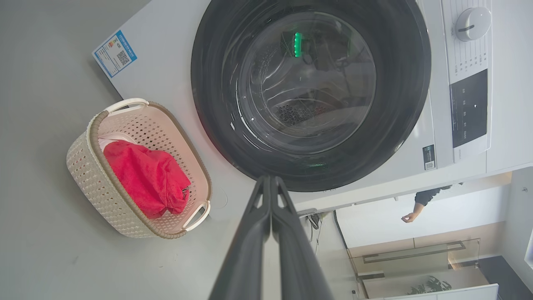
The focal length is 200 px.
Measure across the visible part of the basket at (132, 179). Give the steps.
True size ≈ 19.4 cm
Edge pixels: (94, 206), (190, 141)
Apparent size = √((190 − 94)² + (206 − 141)²) = 116 px
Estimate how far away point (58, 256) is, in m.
0.27
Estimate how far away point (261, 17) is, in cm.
33.0
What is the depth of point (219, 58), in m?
0.35
